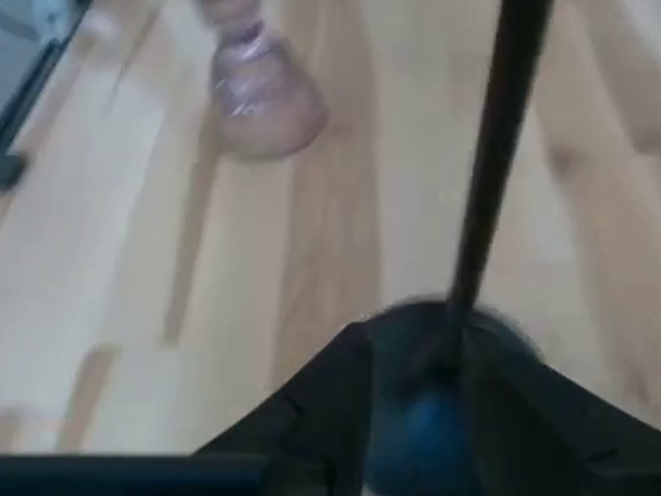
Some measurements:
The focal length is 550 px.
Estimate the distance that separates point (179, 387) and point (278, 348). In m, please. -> 0.04
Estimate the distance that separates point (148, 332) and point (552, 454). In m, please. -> 0.22
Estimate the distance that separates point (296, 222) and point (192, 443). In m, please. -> 0.11
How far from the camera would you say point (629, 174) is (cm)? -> 26
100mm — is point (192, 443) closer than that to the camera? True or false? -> False
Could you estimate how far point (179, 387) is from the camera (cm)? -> 23
